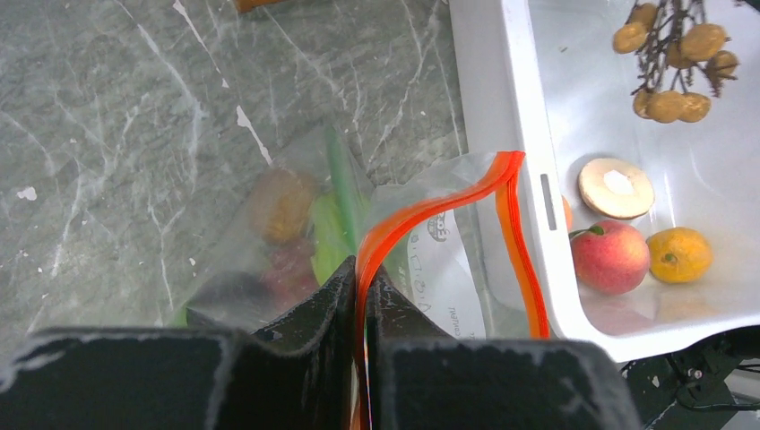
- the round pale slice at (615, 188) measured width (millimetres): 81
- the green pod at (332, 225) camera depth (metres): 0.359
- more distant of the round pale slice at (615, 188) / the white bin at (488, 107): round pale slice
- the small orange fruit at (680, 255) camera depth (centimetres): 39.6
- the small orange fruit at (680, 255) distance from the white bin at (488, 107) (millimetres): 264
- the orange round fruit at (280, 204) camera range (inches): 13.9
